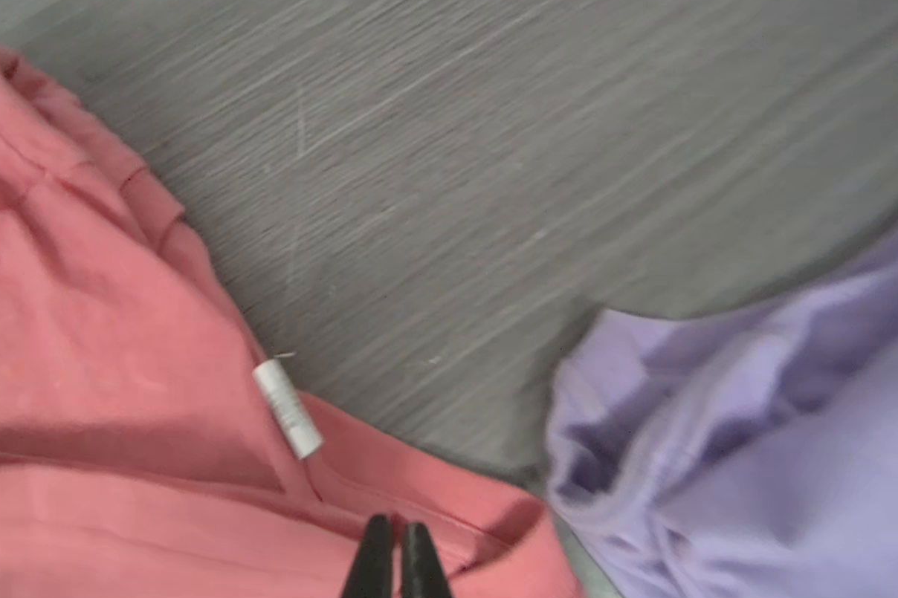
Prompt: sideways offset the cloth seen at <20, 506> vs gripper
(Unit: centimetres) Format: JSON Use signs: + is left.
Response: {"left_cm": 10.5}

